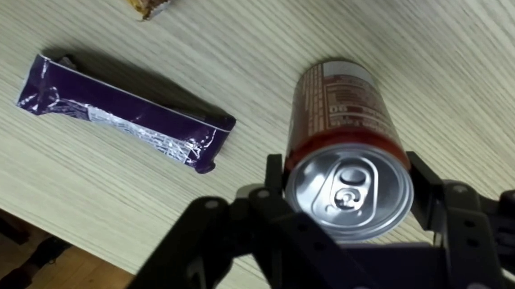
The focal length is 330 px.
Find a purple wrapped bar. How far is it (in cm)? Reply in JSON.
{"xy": [129, 113], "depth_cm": 21.7}
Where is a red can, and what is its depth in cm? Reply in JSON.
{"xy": [345, 99], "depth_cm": 16.1}
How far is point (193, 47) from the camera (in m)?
0.220
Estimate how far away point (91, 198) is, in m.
0.298
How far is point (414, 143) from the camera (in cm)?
24.1
